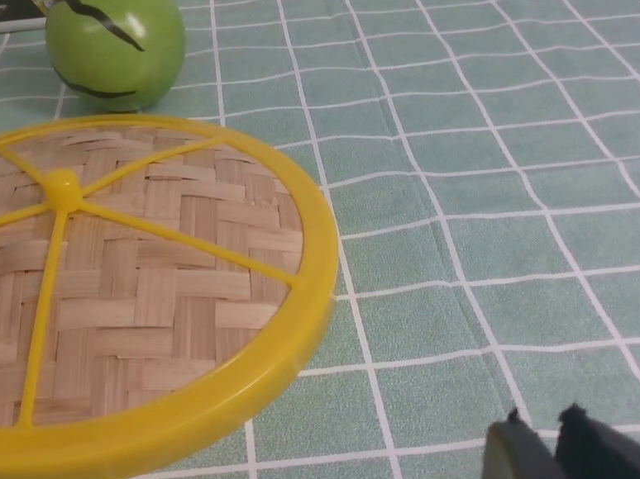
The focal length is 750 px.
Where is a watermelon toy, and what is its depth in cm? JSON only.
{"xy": [115, 36], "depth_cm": 39.2}
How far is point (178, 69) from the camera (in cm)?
42.5
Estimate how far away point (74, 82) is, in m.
0.412
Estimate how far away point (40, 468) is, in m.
0.246
